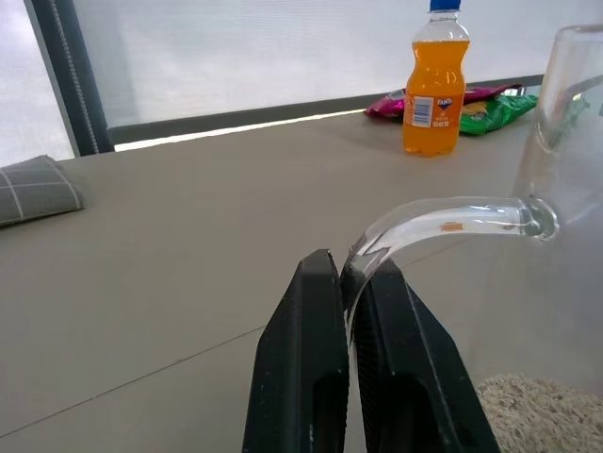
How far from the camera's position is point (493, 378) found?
0.446 ft

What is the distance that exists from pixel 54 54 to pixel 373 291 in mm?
646

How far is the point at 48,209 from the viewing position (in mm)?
312

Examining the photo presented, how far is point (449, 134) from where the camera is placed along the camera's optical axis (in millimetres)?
416

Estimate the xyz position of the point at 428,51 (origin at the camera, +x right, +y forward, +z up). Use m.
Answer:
(0.134, 0.387, 0.186)

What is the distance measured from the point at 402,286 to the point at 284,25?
746mm

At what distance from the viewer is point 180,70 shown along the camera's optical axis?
640mm

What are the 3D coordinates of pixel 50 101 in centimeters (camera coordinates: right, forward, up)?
(-38.3, 56.2, 19.5)

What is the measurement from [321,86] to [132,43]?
378 millimetres

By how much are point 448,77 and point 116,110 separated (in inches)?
20.25

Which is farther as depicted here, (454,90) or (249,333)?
(454,90)

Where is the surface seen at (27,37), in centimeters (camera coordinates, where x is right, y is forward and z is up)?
(-39.0, 52.5, 27.4)

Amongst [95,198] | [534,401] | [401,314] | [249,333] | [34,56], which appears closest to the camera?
[401,314]

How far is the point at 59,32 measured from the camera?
0.521m

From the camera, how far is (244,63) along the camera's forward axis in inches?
27.29

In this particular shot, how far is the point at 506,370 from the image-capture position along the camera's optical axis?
0.138 metres

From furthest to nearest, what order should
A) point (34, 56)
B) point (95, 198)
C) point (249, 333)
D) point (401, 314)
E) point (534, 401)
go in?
point (34, 56) > point (95, 198) > point (249, 333) > point (534, 401) > point (401, 314)

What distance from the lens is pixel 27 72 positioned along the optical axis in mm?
538

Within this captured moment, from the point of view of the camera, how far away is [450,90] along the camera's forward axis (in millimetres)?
394

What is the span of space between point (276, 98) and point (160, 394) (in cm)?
68.8

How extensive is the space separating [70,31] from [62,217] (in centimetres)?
37.0

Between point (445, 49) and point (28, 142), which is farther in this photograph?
point (28, 142)

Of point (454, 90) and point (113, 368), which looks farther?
point (454, 90)
